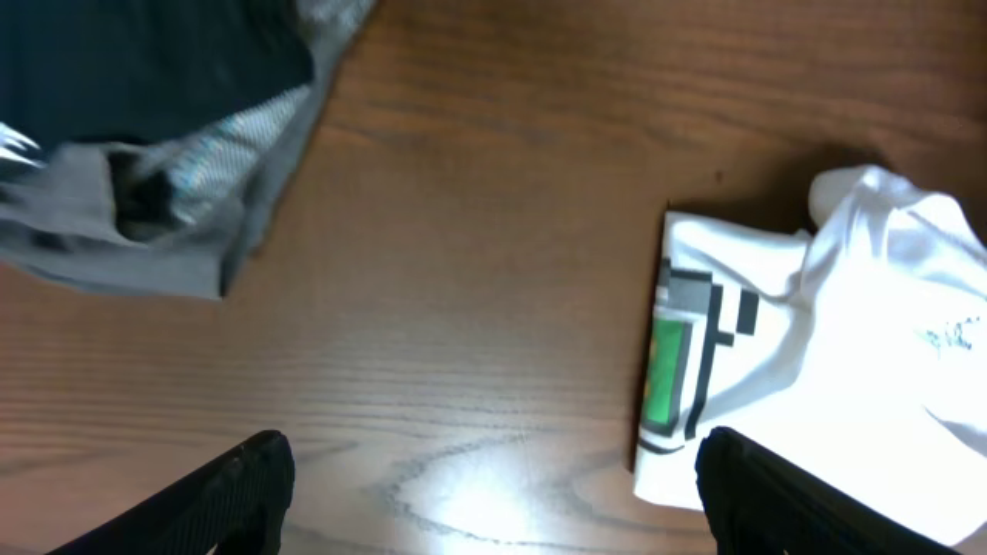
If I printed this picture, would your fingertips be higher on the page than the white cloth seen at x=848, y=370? no
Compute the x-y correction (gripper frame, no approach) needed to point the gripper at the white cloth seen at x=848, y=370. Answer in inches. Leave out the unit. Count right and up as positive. (7.6, -3.7)
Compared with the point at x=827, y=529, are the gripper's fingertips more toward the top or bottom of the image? top
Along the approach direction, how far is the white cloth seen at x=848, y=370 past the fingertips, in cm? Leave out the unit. 15.1
